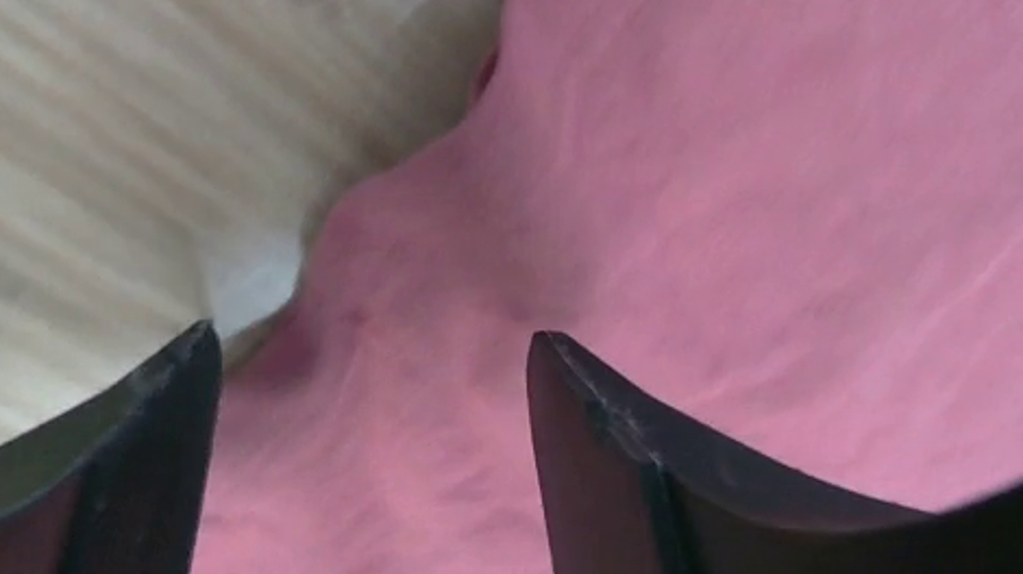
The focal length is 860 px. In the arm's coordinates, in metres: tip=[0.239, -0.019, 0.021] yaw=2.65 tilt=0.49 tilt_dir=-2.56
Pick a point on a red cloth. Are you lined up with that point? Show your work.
Red cloth: pixel (771, 155)
Where the gripper would land: (363, 308)
Offset right in the image ≈ 0.081 m
Offset up in the image ≈ 0.024 m
Image right, in the arm's axes = (cos(yaw), sin(yaw)) = (cos(2.65), sin(2.65)) = (-0.882, 0.472)
Image up, in the arm's axes = (-sin(yaw), cos(yaw)) = (-0.472, -0.882)
Move = offset right × image right + offset up × image up = 0.081 × (-0.882, 0.472) + 0.024 × (-0.472, -0.882) = (-0.083, 0.017) m
New position = tip + move = (0.239, -0.019) + (-0.083, 0.017) = (0.156, -0.002) m
Distance to move = √((-0.083)² + 0.017²) = 0.085 m
Lined up (within 0.02 m)? 0.085 ≥ 0.02, so no
